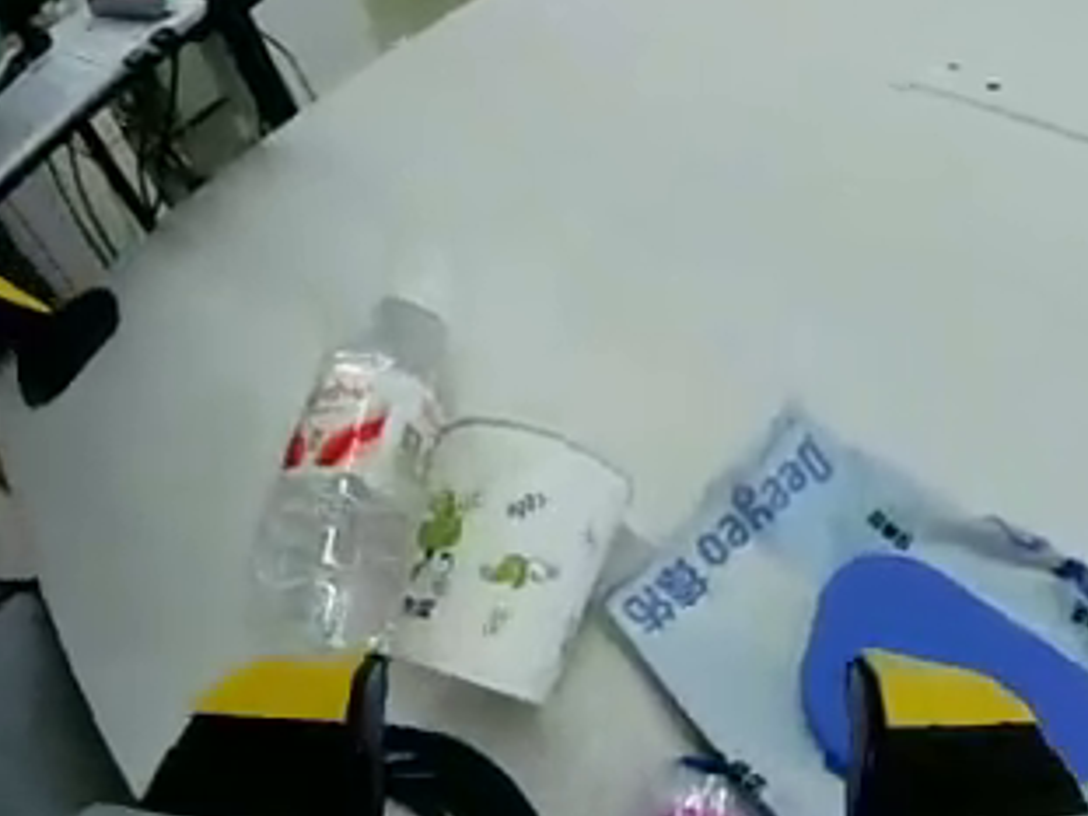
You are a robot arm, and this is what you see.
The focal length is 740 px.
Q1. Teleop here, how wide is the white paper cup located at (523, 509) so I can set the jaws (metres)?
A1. ~0.055 m

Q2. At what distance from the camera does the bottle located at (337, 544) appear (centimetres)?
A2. ~23.5 cm

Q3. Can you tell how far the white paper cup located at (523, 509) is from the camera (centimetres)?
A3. ~21.6 cm

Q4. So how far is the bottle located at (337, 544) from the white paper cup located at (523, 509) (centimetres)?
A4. ~7.2 cm

